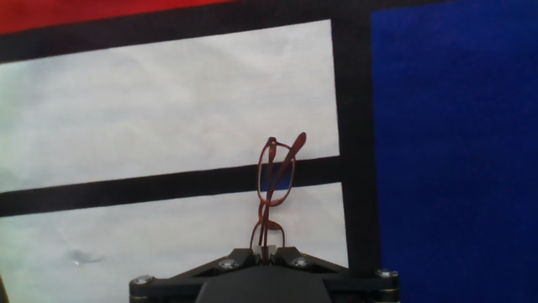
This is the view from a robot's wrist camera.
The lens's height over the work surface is 27.5 centimetres.
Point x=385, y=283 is 17.3 centimetres above the work surface.
